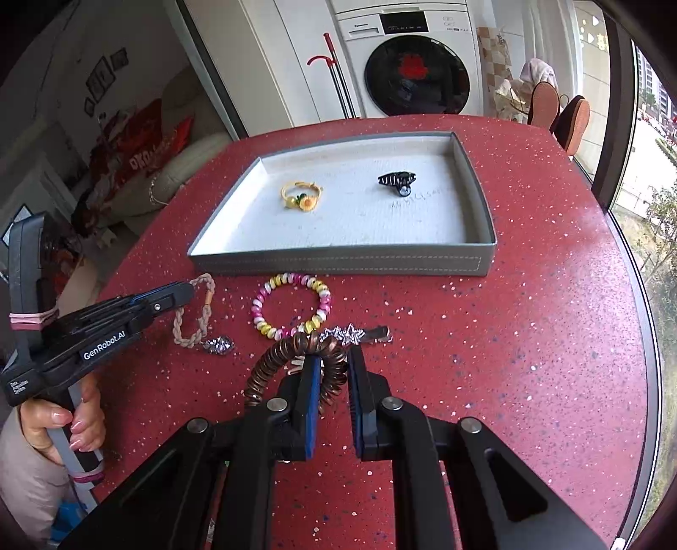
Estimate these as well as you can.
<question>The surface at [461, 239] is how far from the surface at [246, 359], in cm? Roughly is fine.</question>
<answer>21 cm</answer>
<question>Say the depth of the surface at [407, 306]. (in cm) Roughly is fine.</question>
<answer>About 19 cm.</answer>
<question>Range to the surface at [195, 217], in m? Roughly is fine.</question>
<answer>Estimated at 0.39 m.</answer>
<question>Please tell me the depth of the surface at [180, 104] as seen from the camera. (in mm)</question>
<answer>Its depth is about 1228 mm.</answer>
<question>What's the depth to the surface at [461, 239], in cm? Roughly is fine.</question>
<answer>The surface at [461, 239] sits about 20 cm away.</answer>
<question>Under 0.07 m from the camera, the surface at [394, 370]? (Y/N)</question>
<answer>N</answer>
